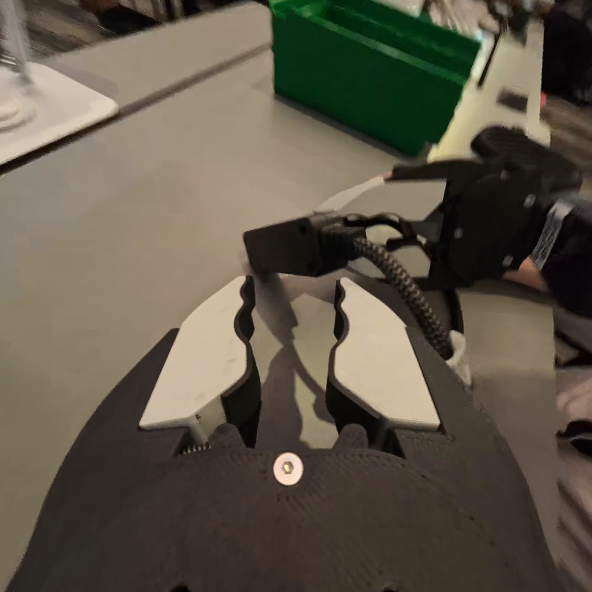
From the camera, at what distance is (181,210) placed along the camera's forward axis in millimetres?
271

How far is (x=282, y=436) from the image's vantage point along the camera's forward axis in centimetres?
18.5

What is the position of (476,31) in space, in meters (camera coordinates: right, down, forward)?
(0.640, -0.937, 0.881)

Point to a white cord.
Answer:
(346, 198)

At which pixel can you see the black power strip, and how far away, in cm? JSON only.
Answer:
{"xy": [281, 246], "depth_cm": 18.1}

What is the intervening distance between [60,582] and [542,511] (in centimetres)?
29.7

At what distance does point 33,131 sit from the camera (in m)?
0.284

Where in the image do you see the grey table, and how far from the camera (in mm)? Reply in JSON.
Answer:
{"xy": [160, 224], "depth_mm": 257}

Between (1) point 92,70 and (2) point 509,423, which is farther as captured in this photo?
(1) point 92,70

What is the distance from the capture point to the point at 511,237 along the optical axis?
0.174 metres

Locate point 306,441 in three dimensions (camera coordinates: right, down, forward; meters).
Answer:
(0.008, 0.109, 0.186)

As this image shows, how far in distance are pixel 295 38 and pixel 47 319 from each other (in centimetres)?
45.2

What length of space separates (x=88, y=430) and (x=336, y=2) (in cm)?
68.8

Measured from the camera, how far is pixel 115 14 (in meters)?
1.837

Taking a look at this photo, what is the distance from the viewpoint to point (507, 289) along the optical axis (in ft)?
0.966

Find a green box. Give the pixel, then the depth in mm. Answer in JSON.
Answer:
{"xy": [368, 73], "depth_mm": 337}

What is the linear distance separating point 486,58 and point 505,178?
1037mm

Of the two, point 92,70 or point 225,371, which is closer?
point 225,371

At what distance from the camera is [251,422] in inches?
7.30

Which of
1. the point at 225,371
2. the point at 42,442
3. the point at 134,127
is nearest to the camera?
the point at 225,371

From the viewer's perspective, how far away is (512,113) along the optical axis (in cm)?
54.6
